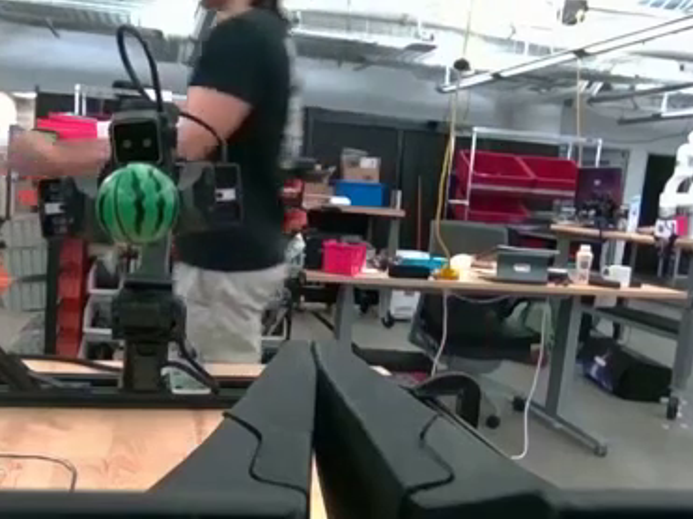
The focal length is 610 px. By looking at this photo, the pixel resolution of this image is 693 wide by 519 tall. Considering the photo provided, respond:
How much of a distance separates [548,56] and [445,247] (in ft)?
8.892

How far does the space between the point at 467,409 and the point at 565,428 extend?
276.3 cm

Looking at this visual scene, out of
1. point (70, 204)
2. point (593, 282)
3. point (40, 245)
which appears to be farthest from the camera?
point (593, 282)

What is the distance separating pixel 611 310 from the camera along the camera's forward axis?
4.330m

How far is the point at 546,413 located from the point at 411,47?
10.670 ft

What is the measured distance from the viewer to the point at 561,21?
5.047 m

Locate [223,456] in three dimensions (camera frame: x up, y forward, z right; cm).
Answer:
(-2.1, 6.2, -1.3)

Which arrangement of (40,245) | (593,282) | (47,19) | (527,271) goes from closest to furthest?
(40,245), (527,271), (593,282), (47,19)

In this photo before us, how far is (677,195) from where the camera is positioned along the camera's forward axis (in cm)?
391.5

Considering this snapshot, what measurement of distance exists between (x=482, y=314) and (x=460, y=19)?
2.920 m

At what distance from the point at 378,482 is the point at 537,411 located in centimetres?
373.6

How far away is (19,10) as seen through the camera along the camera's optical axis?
4.770m

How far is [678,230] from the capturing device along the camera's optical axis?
391.8cm

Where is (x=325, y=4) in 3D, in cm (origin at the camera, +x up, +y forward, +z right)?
(205.2, 489.7, -18.2)

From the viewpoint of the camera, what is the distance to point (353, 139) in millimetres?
5053

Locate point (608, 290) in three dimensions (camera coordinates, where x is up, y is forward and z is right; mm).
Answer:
(-150, 3152, 1240)

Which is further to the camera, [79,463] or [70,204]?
[79,463]

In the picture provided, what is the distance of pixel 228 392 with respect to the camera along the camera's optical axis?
763mm

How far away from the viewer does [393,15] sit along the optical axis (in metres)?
5.028

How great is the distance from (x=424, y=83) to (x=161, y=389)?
5.240 m

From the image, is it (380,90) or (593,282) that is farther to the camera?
(380,90)

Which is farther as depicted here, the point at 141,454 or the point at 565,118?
the point at 565,118

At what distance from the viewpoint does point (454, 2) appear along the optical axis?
200.10 inches
